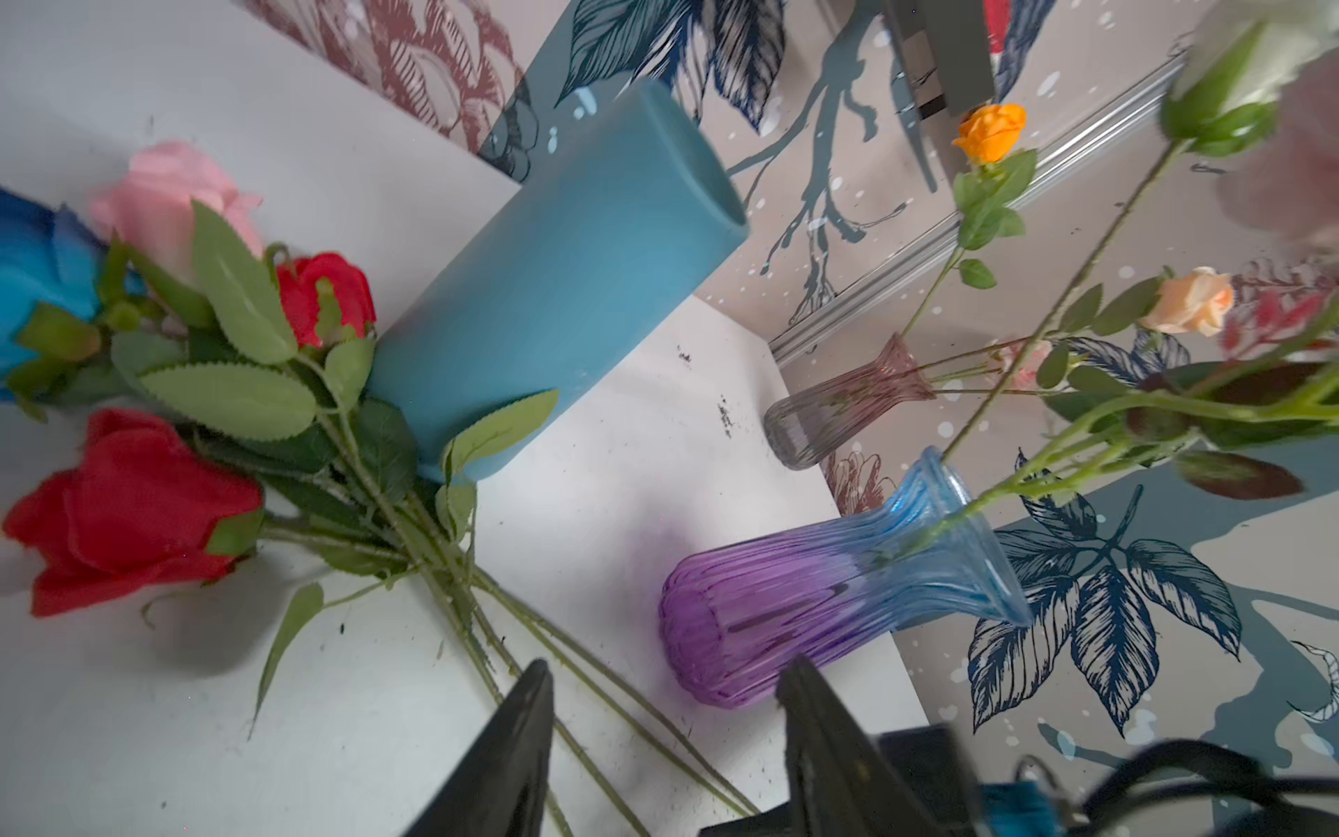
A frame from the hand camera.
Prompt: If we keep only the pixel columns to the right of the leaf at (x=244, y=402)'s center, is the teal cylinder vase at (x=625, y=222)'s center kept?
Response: Yes

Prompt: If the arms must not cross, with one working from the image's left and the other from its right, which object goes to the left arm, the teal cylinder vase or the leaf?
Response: The leaf

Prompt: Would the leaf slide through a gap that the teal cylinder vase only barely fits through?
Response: Yes

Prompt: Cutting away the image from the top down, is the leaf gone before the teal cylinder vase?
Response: No

